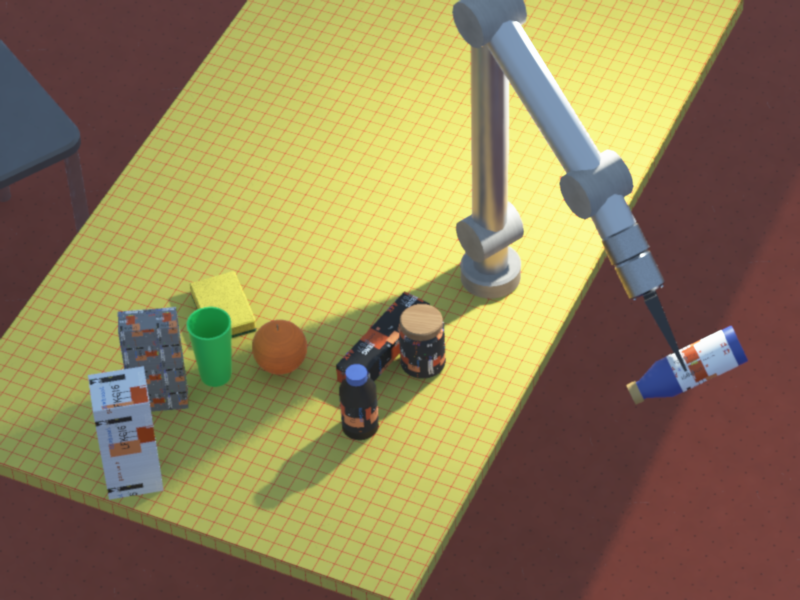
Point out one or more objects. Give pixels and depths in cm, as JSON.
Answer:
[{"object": "box", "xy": [125, 432], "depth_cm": 386.3}]

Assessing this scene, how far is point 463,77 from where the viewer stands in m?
4.528

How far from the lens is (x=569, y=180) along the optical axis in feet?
12.510

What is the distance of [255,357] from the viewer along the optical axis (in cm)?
408.2

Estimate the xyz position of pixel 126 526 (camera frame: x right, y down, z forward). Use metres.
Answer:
(-0.487, 0.404, 4.970)

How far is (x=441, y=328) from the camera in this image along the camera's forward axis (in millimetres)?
4040

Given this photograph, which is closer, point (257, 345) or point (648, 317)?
point (257, 345)

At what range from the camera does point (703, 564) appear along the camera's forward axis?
15.955ft

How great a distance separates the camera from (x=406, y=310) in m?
4.052

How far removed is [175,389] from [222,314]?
0.421 ft

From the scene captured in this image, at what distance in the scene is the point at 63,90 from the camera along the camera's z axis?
5749mm

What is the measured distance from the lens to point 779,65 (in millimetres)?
5717

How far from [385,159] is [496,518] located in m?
0.839

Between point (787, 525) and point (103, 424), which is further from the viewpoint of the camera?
point (787, 525)

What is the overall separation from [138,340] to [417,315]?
1.337ft

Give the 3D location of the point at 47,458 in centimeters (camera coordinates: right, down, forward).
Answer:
(-50.8, 22.8, 401.8)

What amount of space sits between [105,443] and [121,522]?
1.125 metres

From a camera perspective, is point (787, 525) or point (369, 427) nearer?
point (369, 427)
